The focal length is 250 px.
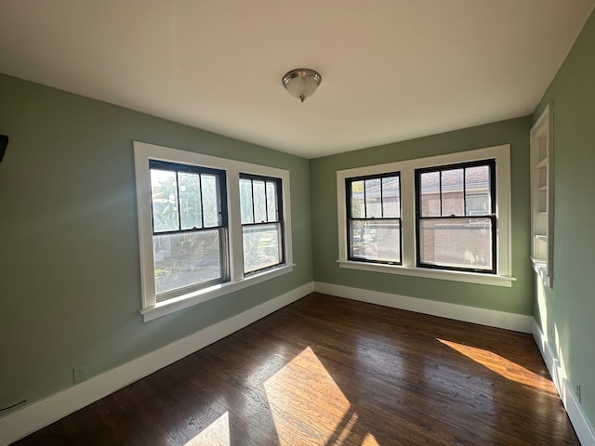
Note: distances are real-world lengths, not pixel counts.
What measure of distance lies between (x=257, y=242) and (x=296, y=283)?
1.14 meters

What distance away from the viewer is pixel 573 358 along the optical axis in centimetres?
173

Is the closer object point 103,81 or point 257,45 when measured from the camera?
point 257,45

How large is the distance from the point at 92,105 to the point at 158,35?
116 cm

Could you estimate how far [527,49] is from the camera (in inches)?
63.4

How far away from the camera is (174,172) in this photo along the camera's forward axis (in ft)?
8.79

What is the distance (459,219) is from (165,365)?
12.5 ft

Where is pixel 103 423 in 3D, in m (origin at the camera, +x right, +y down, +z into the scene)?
(-1.42, 1.47, 1.85)

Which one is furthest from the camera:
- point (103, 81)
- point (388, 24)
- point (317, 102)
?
point (317, 102)

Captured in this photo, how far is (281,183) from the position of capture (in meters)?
4.05

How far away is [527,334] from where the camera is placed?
9.52ft

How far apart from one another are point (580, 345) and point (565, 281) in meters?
0.44

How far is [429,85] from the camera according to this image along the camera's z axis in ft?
6.64

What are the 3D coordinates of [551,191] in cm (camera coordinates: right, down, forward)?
(207, -25, 205)

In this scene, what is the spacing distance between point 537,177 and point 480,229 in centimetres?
80

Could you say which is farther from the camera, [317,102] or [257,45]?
[317,102]

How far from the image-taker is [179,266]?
2.73 meters

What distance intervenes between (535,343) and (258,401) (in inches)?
115

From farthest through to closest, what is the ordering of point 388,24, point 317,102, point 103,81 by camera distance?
1. point 317,102
2. point 103,81
3. point 388,24

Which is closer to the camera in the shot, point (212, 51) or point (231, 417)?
point (212, 51)

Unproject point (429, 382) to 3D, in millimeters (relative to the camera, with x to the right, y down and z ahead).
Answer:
(1132, 1373, 2174)

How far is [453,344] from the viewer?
9.04ft

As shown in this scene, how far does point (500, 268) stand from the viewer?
305cm
